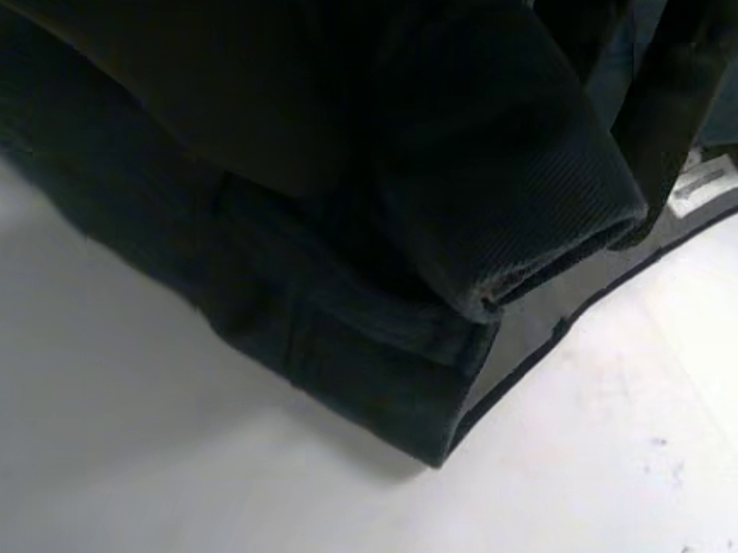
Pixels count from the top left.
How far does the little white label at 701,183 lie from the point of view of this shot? 29 centimeters
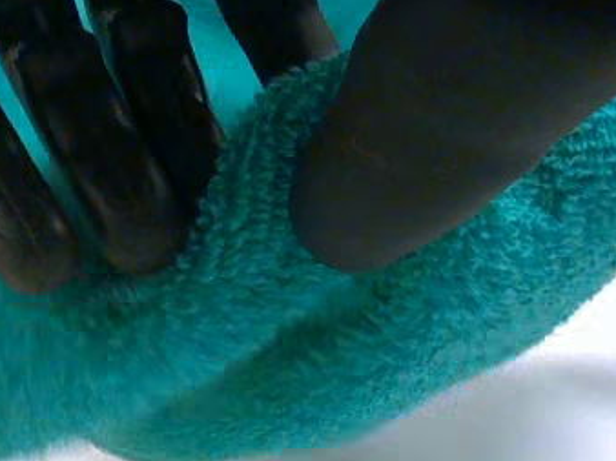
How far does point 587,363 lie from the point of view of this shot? 43 centimeters
